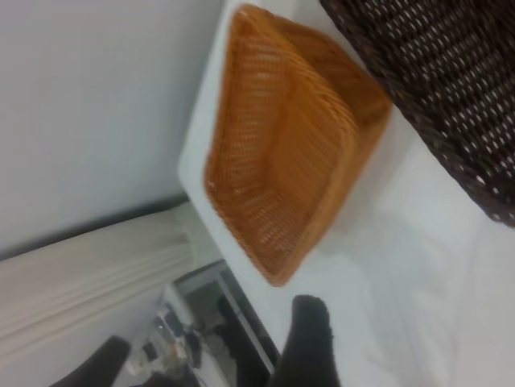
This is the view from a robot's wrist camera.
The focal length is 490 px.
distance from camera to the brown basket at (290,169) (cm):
58.6
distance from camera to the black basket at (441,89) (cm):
34.5
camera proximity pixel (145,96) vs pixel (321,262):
pixel (321,262)
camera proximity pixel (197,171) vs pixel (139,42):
pixel (139,42)
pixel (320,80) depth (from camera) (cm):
37.7
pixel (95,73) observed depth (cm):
63.5
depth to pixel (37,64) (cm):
56.7
